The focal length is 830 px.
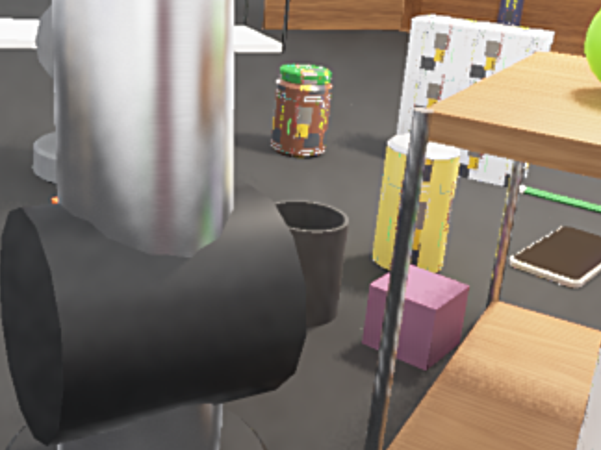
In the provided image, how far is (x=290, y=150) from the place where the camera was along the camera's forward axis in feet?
3.604

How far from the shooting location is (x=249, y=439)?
471mm

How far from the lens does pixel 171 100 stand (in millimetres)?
351

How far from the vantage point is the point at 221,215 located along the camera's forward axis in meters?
0.385

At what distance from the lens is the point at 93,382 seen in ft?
1.137

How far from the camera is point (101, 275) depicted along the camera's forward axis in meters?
0.349

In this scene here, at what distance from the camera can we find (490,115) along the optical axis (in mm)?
412

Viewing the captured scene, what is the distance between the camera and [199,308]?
1.209 ft

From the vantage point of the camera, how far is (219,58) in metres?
0.364
